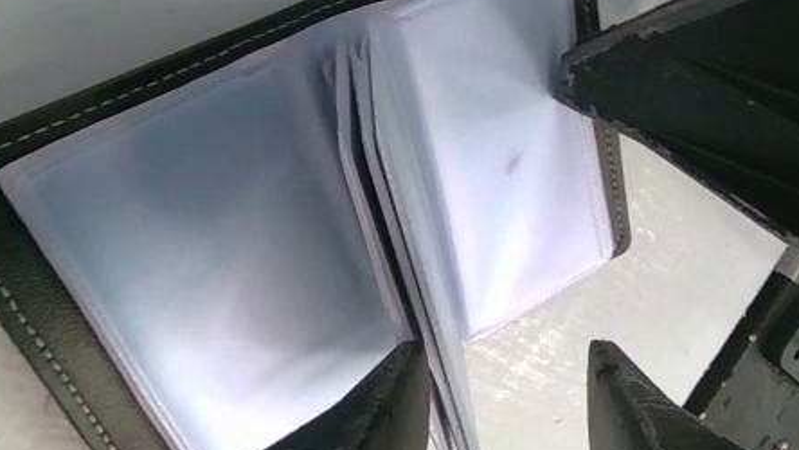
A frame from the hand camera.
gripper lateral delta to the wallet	left: 4.4 cm
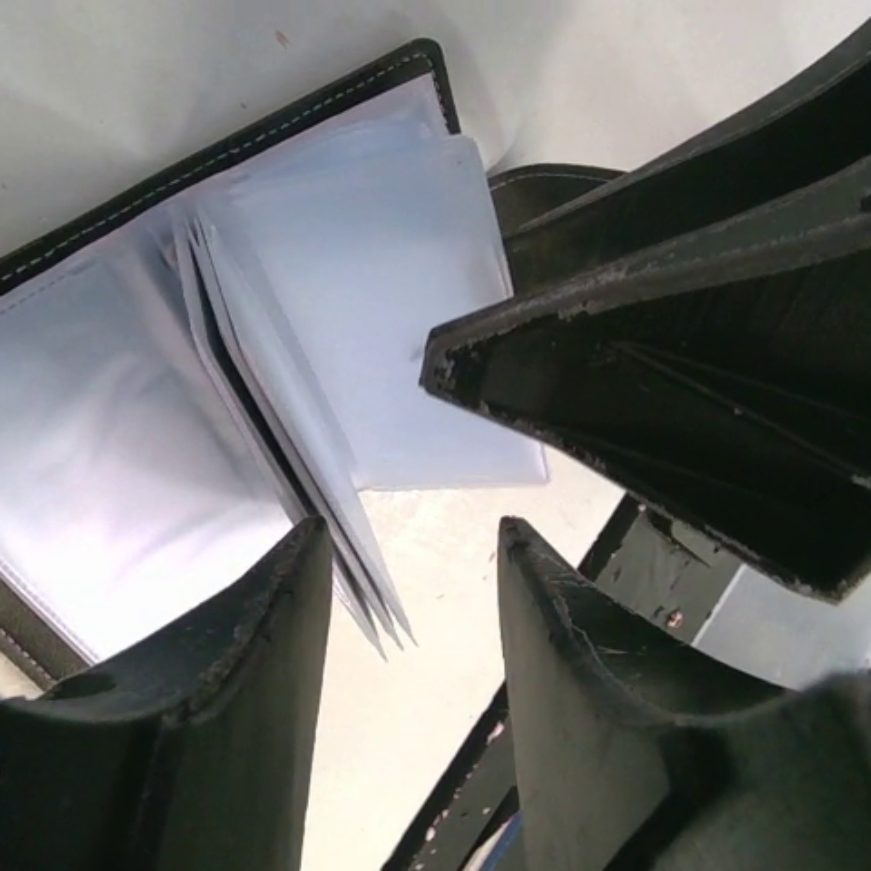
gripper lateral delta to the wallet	left: 6.2 cm
